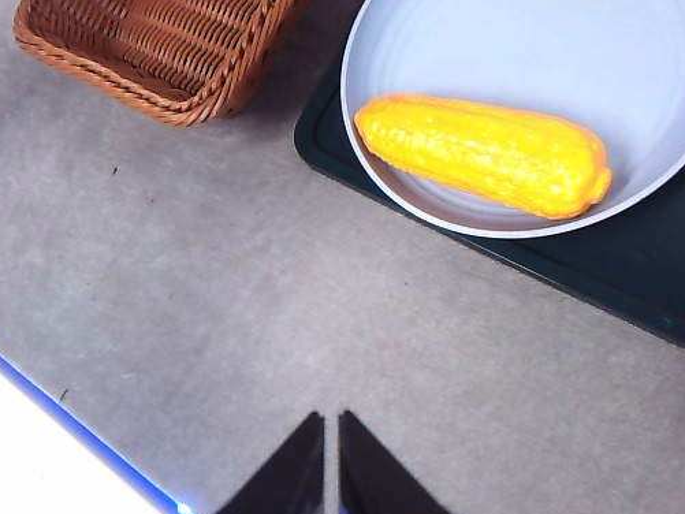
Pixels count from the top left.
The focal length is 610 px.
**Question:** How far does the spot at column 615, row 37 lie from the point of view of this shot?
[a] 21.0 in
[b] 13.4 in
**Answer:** b

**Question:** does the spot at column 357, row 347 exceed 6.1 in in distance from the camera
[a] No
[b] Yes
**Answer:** b

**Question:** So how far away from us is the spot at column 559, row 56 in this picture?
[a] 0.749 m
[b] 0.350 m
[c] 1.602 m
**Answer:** b

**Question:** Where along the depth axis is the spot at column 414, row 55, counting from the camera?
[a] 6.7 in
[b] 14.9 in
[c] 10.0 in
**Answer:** b

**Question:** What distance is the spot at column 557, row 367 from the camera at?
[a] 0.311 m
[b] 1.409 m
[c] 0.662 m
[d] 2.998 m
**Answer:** a

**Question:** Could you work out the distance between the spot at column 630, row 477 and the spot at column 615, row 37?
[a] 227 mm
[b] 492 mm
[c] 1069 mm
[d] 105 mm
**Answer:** a

